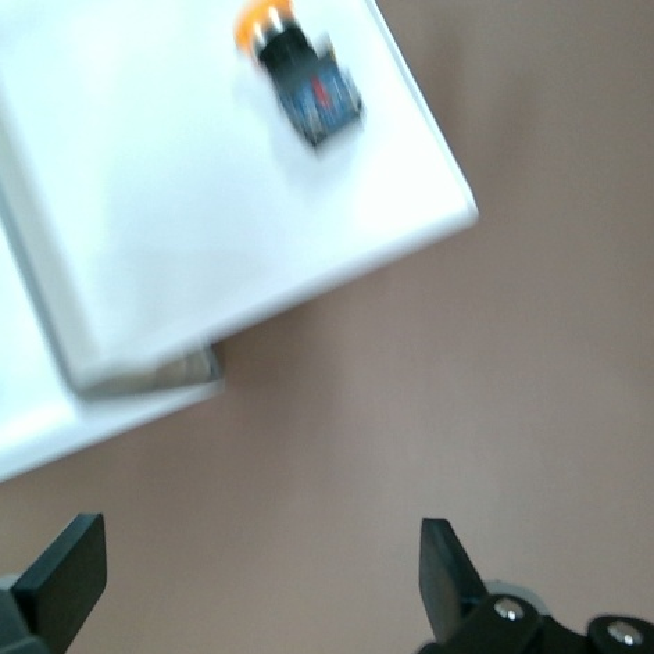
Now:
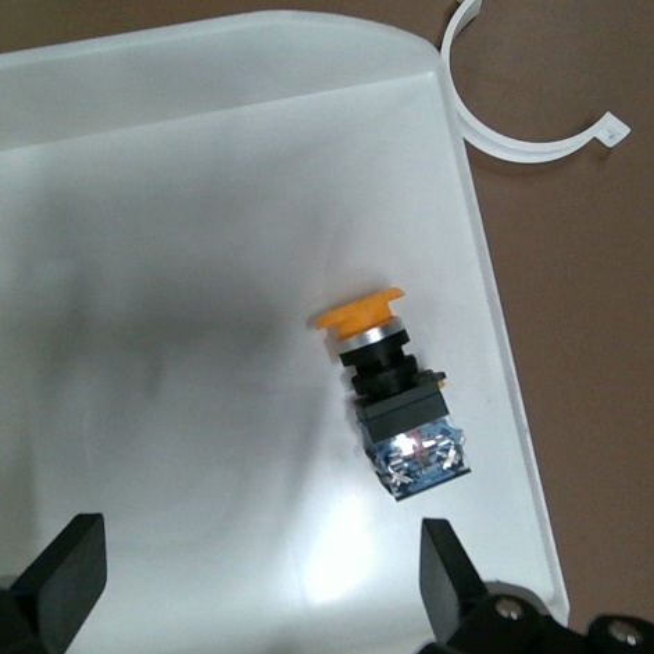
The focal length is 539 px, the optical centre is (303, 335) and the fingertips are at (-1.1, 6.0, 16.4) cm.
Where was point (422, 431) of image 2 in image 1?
[321, 77]
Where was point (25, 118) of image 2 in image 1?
out of view
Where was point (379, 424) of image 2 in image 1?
[289, 83]
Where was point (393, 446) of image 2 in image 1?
[303, 96]
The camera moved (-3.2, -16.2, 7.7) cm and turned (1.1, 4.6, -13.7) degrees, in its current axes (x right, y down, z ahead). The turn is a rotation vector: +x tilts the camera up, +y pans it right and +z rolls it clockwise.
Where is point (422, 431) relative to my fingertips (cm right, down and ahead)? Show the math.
Same point in image 1: (321, 77)
Lens distortion: small
With the camera's turn undone = (321, 77) rotated by (-1.1, -4.6, 13.7) degrees = (337, 97)
Shift in y = 97 − 431 = -334 px
Pixels from centre = 97 − 335 = -238 px
Depth = (focal length × move down − pixels from centre × move ahead) ÷ shift = (539 × (-16.2) − (-238) × 7.7) ÷ (-334) = (-8731.8 − (-1832.6)) ÷ (-334) = -6899.2 ÷ (-334) = 20.7 cm
Right of the camera = (x − centre x) × depth ÷ focal length = (422 − 303) × 20.7 ÷ 539 = 4.6 cm
Down from the camera = (y − centre y) × depth ÷ focal length = (431 − 335) × 20.7 ÷ 539 = 3.7 cm
Offset = (right, down, depth) − fingertips = (4.6, 3.7, 20.7) − (-1.1, 6.0, 16.4) = (5.7, -2.3, 4.3) cm
Would the fingertips close on that exact spot? no
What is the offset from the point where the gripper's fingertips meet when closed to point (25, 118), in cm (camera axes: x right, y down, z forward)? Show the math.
Same point in image 1: out of view, so can't triangulate
Depth by eye ≈ 22.1 cm
Right of the camera = (x − centre x) × depth ÷ focal length = (25 − 303) × 22.1 ÷ 539 = -11.4 cm
Down from the camera = (y − centre y) × depth ÷ focal length = (118 − 335) × 22.1 ÷ 539 = -8.9 cm
Offset = (right, down, depth) − fingertips = (-11.4, -8.9, 22.1) − (-1.1, 6.0, 16.4) = (-10.3, -14.9, 5.7) cm
Would the fingertips close on that exact spot? no
